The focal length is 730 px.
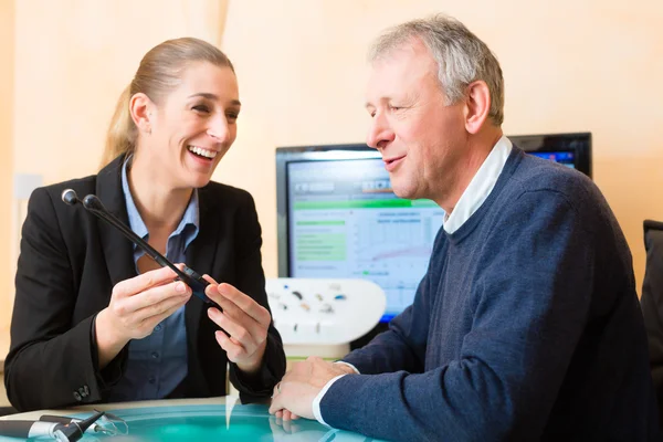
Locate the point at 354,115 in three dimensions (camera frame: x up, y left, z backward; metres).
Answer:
(0.36, -0.08, -2.53)

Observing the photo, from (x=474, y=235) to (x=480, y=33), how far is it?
4.40ft

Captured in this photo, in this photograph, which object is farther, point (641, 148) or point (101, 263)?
point (641, 148)

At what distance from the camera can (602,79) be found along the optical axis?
2238 millimetres

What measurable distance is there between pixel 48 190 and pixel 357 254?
1112mm

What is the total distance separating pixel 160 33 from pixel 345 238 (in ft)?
3.60

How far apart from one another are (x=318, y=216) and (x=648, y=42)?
113 centimetres

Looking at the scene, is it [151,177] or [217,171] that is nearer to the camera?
[151,177]

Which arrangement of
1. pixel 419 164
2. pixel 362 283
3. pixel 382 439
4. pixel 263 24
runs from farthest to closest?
1. pixel 263 24
2. pixel 362 283
3. pixel 419 164
4. pixel 382 439

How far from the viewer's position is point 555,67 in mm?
2291

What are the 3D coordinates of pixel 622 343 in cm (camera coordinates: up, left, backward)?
(-18, -42, -107)

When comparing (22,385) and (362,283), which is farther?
(362,283)

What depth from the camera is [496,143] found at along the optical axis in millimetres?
1250

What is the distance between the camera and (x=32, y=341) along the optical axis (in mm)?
1335

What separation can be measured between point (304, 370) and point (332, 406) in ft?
0.45

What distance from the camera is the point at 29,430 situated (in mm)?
1027

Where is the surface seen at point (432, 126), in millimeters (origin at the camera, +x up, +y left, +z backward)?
(161, -172, -1247)

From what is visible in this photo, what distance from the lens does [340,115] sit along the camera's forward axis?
8.33 feet

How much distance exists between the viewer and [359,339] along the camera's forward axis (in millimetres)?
2289

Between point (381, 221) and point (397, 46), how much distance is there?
1.11 metres

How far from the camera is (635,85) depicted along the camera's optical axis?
2203mm

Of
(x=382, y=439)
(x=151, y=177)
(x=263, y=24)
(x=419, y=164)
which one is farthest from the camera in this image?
(x=263, y=24)

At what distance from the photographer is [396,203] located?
2.30 m
